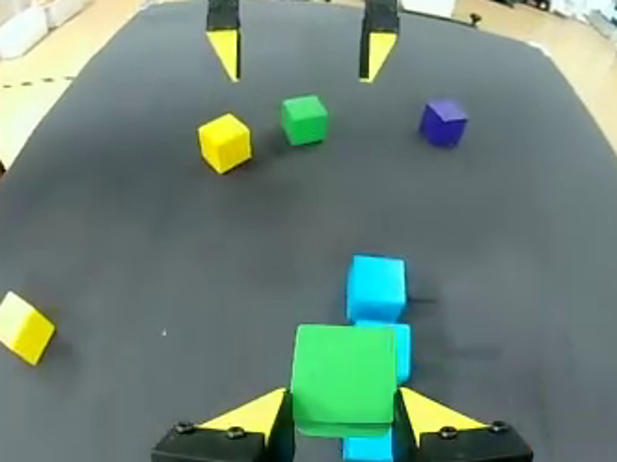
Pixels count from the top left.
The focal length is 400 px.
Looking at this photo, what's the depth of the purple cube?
approx. 13.2 in

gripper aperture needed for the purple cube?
approx. 1.6 in

